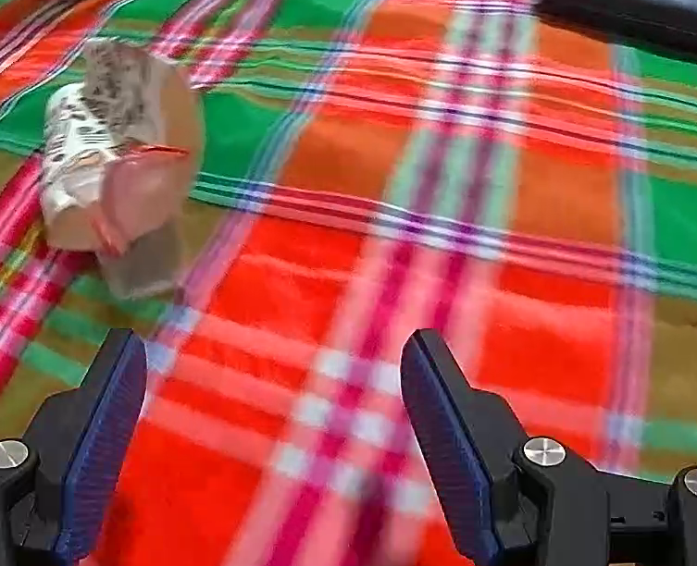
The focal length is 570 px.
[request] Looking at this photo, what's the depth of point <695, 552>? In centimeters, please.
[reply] about 6.2 cm
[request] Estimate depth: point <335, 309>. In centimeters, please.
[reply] about 17.4 cm
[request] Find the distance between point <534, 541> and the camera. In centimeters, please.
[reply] about 7.2 cm
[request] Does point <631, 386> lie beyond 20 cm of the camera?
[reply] no
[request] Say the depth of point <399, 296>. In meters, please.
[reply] about 0.175 m
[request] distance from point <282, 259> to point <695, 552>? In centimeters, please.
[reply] about 15.0 cm
